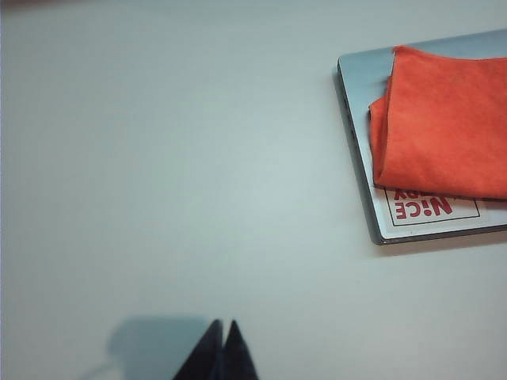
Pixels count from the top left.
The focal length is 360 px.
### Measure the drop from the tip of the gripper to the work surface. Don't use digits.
Twenty-five centimetres.

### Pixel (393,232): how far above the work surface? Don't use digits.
Two centimetres.

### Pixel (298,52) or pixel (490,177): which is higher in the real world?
Pixel (490,177).

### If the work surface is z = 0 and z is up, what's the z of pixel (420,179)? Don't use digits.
Four centimetres.

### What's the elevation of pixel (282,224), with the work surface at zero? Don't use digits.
Zero centimetres.

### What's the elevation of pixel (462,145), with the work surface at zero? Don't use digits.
Four centimetres.

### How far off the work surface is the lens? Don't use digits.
Thirty-five centimetres.

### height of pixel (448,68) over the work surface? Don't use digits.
Four centimetres.

